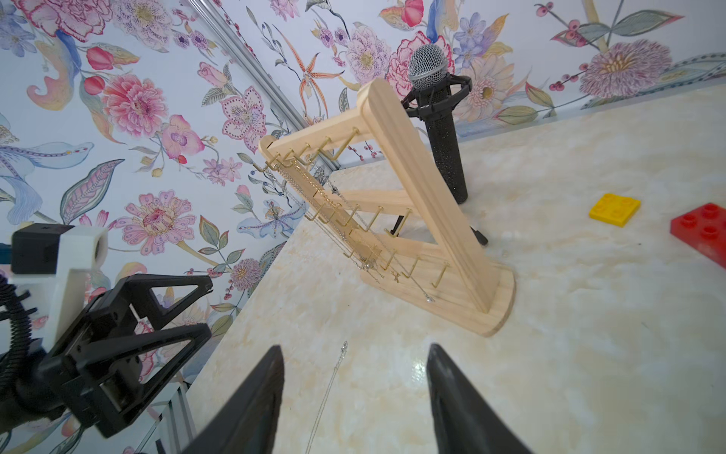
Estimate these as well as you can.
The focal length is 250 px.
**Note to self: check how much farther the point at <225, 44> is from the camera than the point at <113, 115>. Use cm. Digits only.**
14.9

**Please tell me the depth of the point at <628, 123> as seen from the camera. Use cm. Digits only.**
34.6

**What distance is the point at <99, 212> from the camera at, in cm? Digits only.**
55.5

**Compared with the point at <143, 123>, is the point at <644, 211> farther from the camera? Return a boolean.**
false

